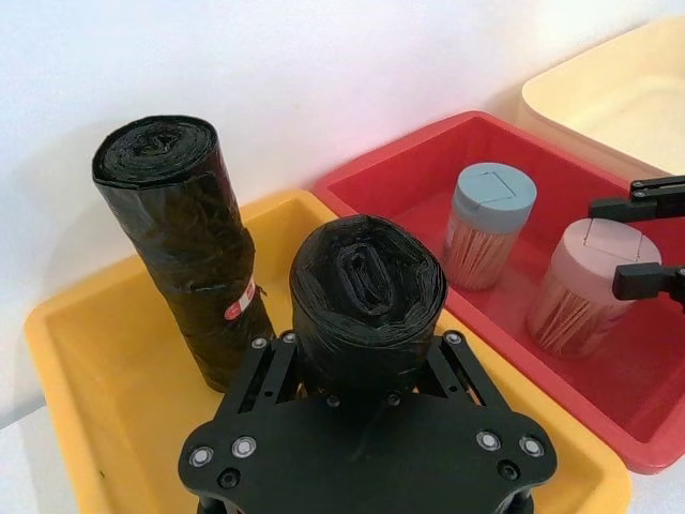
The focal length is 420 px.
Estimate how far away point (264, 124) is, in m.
0.260
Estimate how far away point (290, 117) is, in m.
0.269
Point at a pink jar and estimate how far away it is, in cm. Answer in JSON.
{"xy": [594, 284], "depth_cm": 22.9}
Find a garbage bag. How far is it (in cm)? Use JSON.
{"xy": [370, 284], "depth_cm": 11.3}
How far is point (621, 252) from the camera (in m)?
0.232
